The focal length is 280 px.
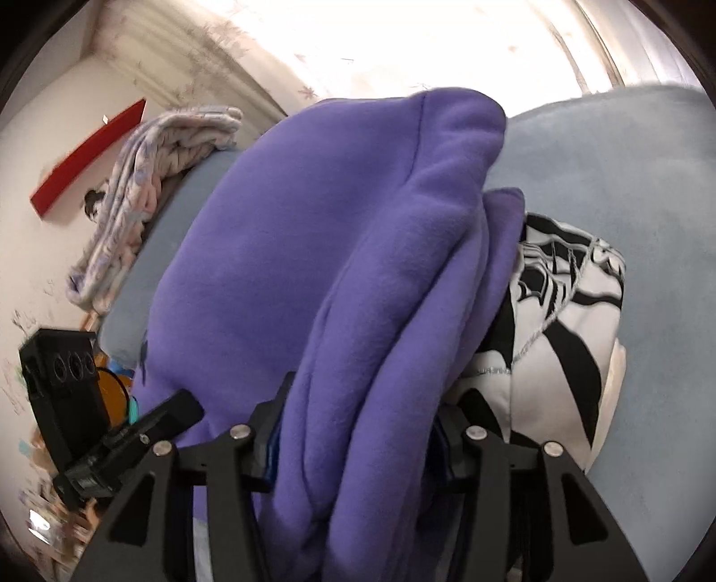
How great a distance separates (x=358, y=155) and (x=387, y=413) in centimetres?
12.4

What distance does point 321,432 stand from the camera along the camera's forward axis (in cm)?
7.2

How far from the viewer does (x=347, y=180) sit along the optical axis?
12.7cm

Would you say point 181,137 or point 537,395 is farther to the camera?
point 181,137

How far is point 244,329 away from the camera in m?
0.124

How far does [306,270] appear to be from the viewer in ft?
0.397

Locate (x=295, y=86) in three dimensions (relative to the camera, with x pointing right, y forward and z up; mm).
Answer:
(-228, 709, 776)

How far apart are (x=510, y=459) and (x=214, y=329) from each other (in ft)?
0.459

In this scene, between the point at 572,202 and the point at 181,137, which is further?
the point at 181,137

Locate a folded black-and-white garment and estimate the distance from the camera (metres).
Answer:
(564, 305), 0.100 metres

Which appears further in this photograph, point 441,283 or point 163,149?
point 163,149

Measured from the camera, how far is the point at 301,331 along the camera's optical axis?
11.8 centimetres

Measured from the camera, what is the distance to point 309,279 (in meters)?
0.120

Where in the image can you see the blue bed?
(627,179)

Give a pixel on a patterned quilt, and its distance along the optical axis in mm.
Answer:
(148, 179), 393 mm

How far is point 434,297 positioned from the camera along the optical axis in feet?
0.279

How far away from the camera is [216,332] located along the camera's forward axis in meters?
0.127

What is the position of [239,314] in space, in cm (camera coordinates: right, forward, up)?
(-5.9, 12.5, -0.3)

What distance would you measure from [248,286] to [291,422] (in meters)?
0.074

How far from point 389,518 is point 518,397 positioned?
0.071 m
